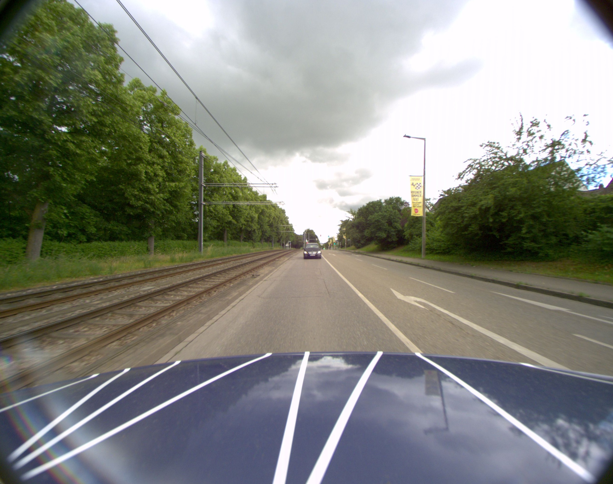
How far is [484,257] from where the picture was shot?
14.1 m

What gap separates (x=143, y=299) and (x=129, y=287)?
219cm

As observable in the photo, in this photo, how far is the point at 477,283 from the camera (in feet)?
31.1

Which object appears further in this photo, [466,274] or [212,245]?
[212,245]

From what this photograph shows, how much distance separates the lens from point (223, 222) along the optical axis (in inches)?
1234

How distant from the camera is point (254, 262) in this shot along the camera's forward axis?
18.8 meters

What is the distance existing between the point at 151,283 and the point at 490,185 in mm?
17175

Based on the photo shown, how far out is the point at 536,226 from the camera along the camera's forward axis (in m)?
10.3

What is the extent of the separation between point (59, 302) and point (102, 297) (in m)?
1.11

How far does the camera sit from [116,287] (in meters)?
8.99

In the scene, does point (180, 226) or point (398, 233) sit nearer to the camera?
point (180, 226)

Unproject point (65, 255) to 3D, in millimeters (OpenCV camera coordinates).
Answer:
(-13551, 612, 12058)

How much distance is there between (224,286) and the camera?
28.1ft

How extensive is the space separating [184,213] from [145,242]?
16.5 feet

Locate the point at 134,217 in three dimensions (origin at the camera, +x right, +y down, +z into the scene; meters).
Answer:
(-14.63, -2.28, 18.22)

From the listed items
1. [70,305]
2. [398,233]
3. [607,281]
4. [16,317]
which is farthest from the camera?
[398,233]

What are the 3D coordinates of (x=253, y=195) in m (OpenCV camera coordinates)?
(-10.11, -9.11, 40.31)

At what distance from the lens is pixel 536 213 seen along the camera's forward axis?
385 inches

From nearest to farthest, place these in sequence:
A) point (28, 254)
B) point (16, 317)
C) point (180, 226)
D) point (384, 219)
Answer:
1. point (16, 317)
2. point (28, 254)
3. point (180, 226)
4. point (384, 219)

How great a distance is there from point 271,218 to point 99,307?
172 ft

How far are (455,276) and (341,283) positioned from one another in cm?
656

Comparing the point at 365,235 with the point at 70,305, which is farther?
the point at 365,235

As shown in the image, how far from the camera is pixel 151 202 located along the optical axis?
16158mm
